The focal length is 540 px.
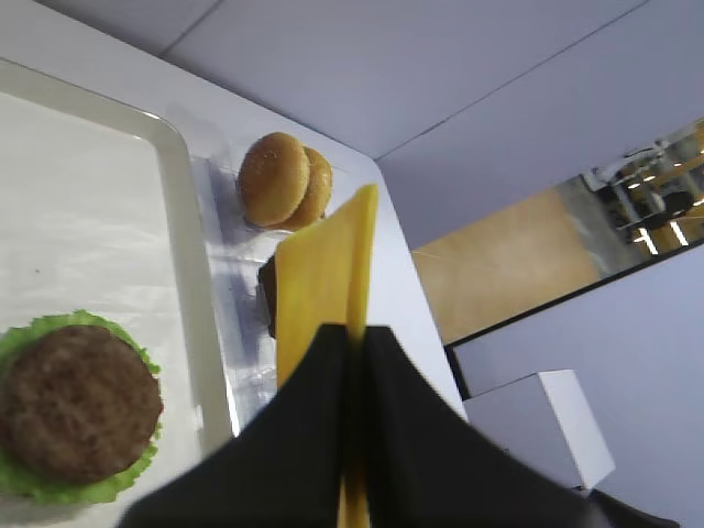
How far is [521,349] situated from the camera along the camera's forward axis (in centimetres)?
228.0

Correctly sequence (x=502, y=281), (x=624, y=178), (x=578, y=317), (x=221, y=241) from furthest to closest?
1. (x=624, y=178)
2. (x=502, y=281)
3. (x=578, y=317)
4. (x=221, y=241)

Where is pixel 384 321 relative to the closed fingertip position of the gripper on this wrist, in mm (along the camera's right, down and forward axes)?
(38, 76, 554)

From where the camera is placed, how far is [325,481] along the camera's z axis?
61 mm

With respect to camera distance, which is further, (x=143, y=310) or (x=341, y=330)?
(x=143, y=310)

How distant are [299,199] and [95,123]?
0.185 meters

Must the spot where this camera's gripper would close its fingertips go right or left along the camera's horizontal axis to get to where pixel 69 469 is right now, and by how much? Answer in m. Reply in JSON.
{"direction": "left", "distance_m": 0.147}

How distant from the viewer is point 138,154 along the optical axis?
484 mm

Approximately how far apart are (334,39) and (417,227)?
0.607 meters

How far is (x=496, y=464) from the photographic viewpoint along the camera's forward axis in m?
0.066

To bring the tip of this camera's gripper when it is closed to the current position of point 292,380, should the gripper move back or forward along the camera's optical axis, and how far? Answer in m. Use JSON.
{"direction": "back", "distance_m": 0.031}

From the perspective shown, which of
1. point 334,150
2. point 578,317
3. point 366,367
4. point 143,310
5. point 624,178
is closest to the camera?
point 366,367

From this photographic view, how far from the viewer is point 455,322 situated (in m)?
2.922

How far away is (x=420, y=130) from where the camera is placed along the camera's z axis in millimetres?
841

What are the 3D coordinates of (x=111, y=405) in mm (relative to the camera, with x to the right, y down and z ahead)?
(-141, 97, 316)

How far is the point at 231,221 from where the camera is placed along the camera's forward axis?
53.8cm

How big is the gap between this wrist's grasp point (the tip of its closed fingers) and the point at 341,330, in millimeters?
13

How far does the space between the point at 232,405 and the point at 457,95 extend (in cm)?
55.5

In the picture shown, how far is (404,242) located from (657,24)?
453 mm

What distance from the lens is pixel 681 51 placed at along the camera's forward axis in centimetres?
79.7

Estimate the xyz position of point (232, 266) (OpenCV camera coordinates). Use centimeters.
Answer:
(-11.4, 2.6, 51.0)

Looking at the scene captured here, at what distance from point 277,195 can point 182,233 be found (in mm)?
92

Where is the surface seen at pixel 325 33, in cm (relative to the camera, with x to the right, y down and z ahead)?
(-3.2, -23.4, 61.6)

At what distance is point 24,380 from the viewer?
0.281 m

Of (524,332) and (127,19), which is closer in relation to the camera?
(127,19)

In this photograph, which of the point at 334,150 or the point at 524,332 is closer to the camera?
the point at 334,150

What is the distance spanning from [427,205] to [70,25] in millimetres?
731
